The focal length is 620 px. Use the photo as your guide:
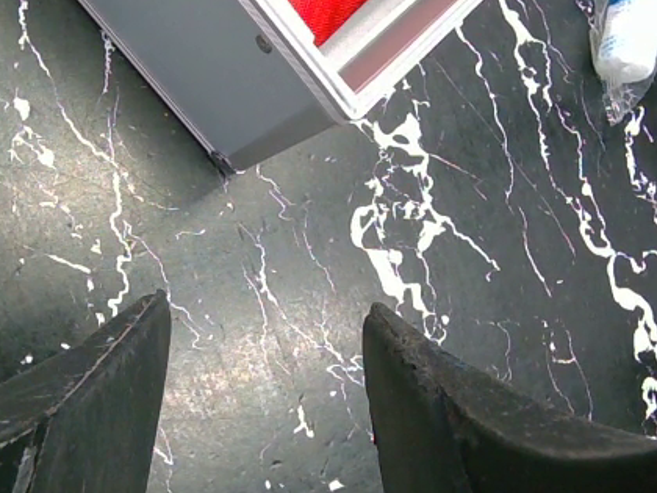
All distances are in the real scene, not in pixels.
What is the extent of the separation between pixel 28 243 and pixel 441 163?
0.203 meters

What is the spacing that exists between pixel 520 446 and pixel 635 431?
360mm

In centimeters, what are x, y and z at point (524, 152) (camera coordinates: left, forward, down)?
(-10.8, 34.9, -5.2)

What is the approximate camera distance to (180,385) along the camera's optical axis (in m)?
0.260

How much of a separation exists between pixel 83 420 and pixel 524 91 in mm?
323

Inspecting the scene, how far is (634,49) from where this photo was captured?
0.354 m

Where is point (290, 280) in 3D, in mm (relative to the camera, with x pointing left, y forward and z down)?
(18, 285, 16)

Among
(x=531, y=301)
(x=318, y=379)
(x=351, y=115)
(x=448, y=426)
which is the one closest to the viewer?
(x=448, y=426)

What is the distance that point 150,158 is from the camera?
0.847ft

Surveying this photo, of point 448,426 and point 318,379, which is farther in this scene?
point 318,379

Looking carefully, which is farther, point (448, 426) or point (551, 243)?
point (551, 243)

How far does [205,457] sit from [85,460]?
193 millimetres

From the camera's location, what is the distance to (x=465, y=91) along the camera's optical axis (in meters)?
0.332

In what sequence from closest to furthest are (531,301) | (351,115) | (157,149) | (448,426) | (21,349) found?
(448,426), (351,115), (21,349), (157,149), (531,301)

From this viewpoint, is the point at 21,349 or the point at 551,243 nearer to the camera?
the point at 21,349

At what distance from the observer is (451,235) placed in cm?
32.5

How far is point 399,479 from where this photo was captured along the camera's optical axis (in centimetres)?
10.8

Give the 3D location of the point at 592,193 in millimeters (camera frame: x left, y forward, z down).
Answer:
(-152, 369, -31)

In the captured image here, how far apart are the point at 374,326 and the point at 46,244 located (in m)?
0.163

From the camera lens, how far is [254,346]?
27.6 centimetres

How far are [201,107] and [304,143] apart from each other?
66 mm

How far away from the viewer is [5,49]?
9.22 inches

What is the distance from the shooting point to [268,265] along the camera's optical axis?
0.280 meters
